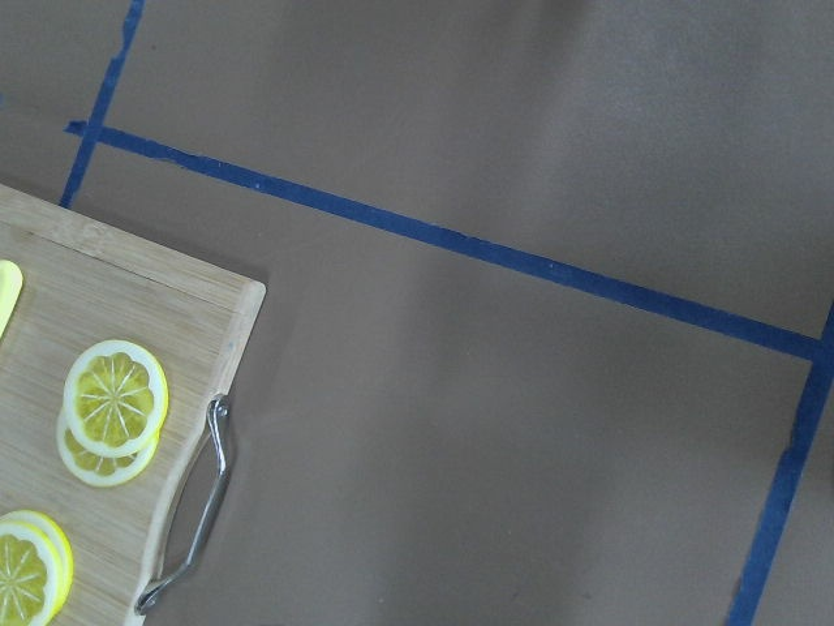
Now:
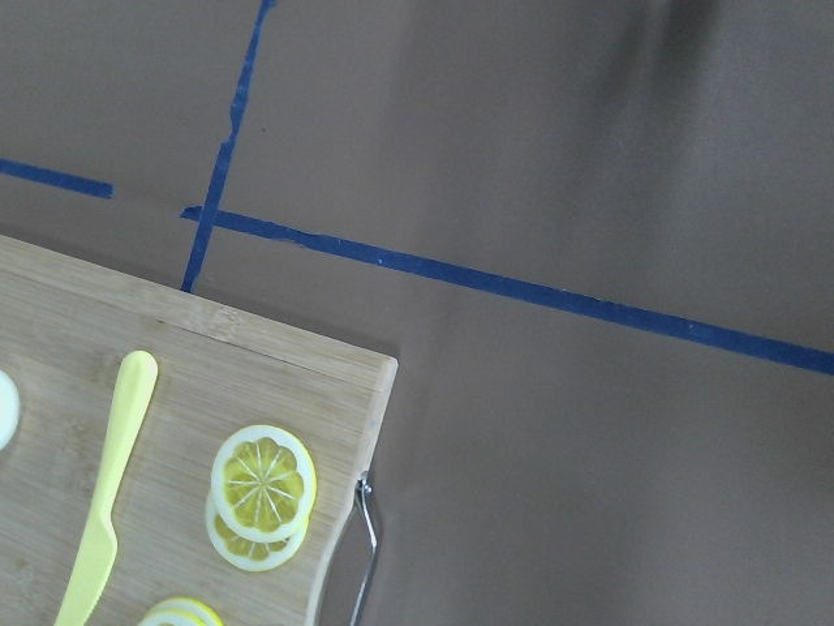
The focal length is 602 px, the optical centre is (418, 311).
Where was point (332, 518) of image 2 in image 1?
[182, 437]
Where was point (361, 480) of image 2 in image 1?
[214, 401]
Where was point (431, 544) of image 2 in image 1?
[283, 471]
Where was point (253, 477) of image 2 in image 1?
[105, 392]
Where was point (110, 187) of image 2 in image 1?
out of view
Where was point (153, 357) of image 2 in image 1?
[18, 268]
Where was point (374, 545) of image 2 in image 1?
[223, 468]
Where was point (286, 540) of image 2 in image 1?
[133, 456]
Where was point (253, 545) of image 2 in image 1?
[101, 460]
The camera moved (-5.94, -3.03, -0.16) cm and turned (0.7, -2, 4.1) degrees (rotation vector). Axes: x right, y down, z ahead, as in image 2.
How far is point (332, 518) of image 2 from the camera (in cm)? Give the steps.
Match in image 1: (182, 437)
Lens distortion: small
Corrected for the turn = (182, 437) rotated by (-0.7, 2, -4.1) degrees = (215, 459)
Disparity in x = 215 - 332 = -117 px
Pixels from centre = 215 - 418 = -203 px
Depth = (focal length × move right - pixels from centre × move ahead) / disparity = (602 × (-5.94) - (-203) × (-0.16)) / (-117) = (-3575.88 - 32.48) / (-117) = -3608.36 / (-117) = 30.8 cm
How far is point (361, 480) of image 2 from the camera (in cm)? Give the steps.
Match in image 1: (214, 401)
Lens distortion: small
Corrected for the turn = (214, 401) rotated by (-0.7, 2, -4.1) degrees = (244, 421)
Disparity in x = 244 - 361 = -117 px
Pixels from centre = 244 - 418 = -174 px
Depth = (focal length × move right - pixels from centre × move ahead) / disparity = (602 × (-5.94) - (-174) × (-0.16)) / (-117) = (-3575.88 - 27.84) / (-117) = -3603.72 / (-117) = 30.8 cm
